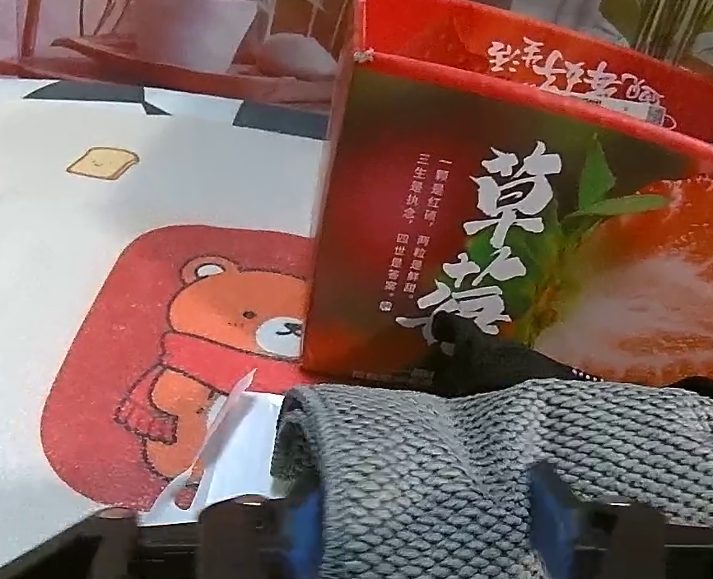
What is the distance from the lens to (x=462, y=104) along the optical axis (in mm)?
173

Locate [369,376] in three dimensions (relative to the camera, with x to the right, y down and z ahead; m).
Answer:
(0.005, 0.033, 0.233)

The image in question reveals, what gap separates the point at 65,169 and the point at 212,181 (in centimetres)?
9.3

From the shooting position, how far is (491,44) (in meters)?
0.357

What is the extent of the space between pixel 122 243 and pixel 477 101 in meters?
0.189

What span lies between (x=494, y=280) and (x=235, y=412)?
100 mm

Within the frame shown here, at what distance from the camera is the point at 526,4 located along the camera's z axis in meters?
0.553

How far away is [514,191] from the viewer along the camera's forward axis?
188 mm

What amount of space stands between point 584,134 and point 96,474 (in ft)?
0.612

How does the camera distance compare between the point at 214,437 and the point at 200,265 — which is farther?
the point at 200,265

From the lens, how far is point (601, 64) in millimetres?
360

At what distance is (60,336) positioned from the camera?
8.85 inches

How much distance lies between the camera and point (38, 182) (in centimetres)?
32.0

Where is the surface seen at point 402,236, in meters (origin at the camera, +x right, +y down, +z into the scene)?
(0.015, -0.017, 0.199)

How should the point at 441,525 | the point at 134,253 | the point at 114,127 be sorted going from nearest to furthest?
the point at 441,525
the point at 134,253
the point at 114,127

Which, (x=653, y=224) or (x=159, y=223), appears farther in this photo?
(x=159, y=223)

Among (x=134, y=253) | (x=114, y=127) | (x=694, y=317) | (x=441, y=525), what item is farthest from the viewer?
(x=114, y=127)

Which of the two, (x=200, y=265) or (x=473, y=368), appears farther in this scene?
(x=200, y=265)

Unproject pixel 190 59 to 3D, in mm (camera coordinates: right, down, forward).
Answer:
(-176, -237, 591)

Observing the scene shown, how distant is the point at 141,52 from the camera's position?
1.920 ft

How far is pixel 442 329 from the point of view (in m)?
0.214

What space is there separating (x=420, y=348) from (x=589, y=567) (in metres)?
0.140

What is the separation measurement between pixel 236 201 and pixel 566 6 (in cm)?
42.1
